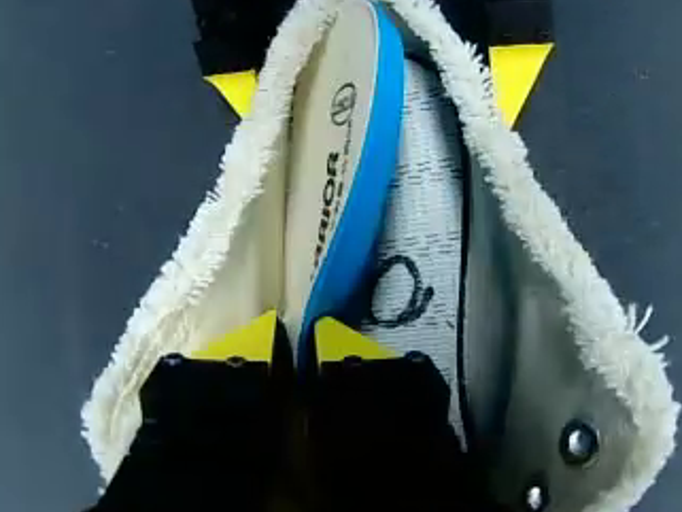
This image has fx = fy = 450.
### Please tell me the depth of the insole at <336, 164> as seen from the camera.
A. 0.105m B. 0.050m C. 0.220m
A. 0.105m

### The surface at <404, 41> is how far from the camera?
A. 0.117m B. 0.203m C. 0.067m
A. 0.117m

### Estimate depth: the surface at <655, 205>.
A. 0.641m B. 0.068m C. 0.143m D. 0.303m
C. 0.143m

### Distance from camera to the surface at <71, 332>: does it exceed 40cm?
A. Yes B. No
B. No

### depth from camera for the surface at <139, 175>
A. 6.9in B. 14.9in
A. 6.9in

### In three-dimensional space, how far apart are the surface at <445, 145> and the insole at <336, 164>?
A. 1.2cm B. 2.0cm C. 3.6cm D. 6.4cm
C. 3.6cm

